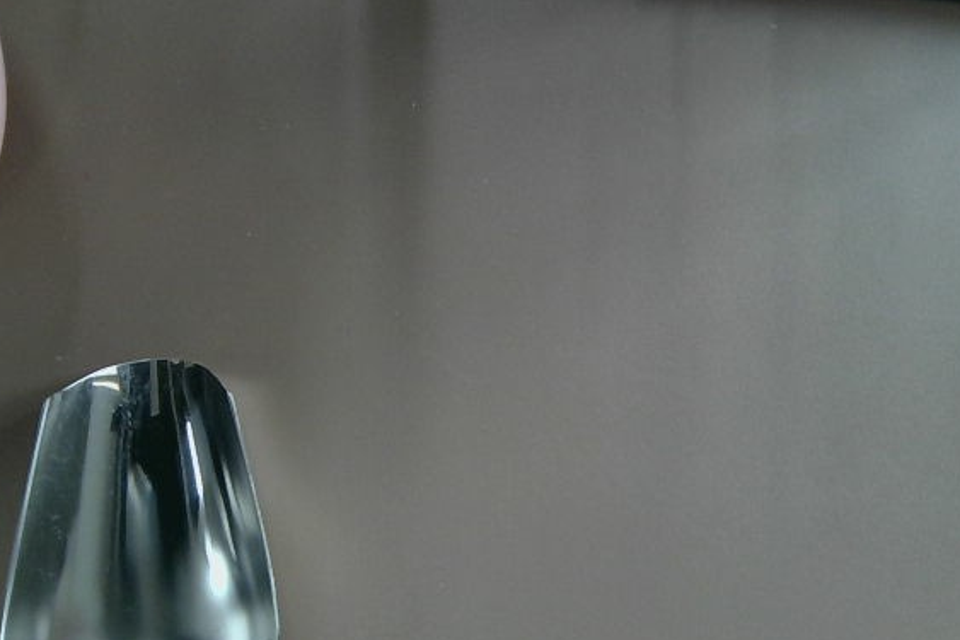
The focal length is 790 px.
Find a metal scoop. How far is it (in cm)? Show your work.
Location: (137, 560)
Edge pixels: (12, 552), (268, 552)
Apparent size = 268 - 12 = 256 px
Actual size ≈ 8.9 cm
Depth = focal length × actual size / apparent size = 790 × 8.9 / 256 = 27.5 cm
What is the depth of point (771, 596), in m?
0.324
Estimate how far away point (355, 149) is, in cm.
31.2
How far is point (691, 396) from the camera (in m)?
0.320
